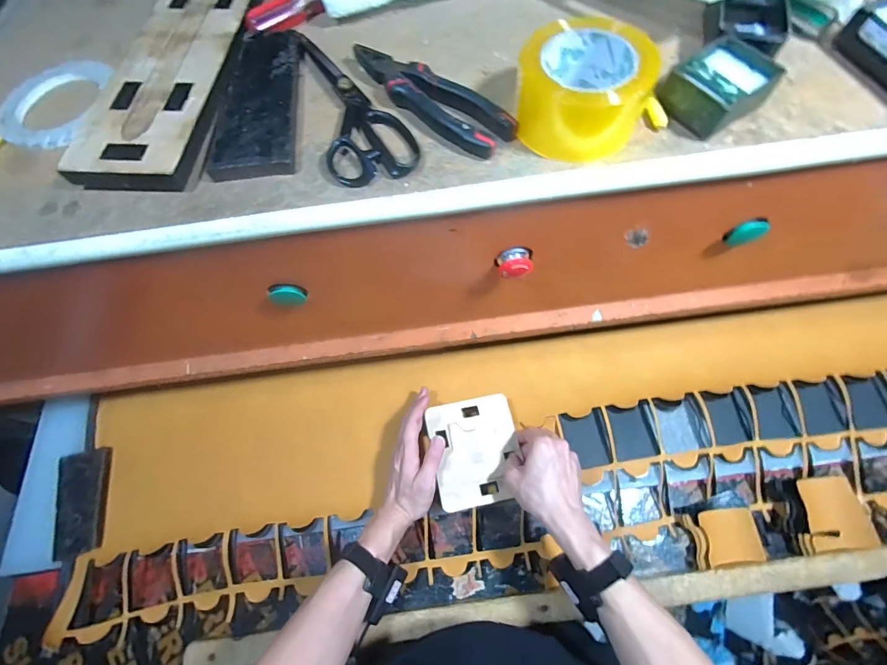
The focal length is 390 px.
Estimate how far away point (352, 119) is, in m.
0.380
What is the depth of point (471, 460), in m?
0.553
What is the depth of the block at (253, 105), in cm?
39.4
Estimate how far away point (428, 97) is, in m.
0.371
